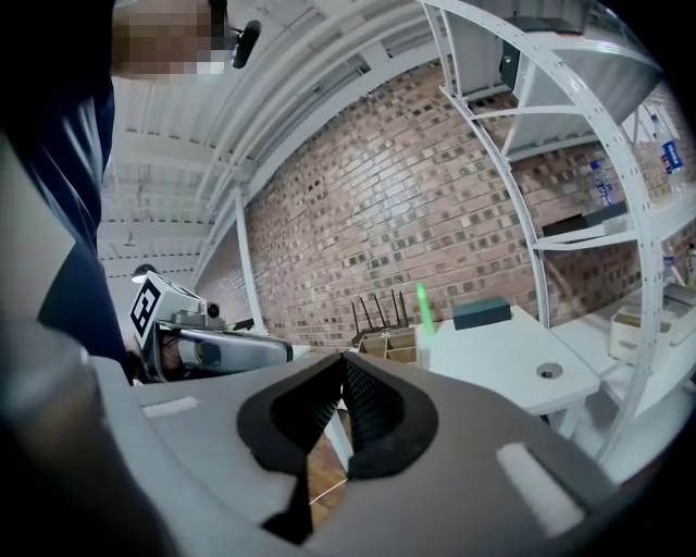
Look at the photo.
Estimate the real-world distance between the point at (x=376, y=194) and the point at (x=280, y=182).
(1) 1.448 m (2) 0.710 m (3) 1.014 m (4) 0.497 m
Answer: 3
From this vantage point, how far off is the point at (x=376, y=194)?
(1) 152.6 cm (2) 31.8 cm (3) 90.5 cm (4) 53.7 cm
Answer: 3
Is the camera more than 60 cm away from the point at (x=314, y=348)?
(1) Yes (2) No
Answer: 1
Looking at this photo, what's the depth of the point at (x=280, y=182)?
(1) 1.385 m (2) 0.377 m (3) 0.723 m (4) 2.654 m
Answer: 1
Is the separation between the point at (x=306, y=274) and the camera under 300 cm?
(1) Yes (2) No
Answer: 1
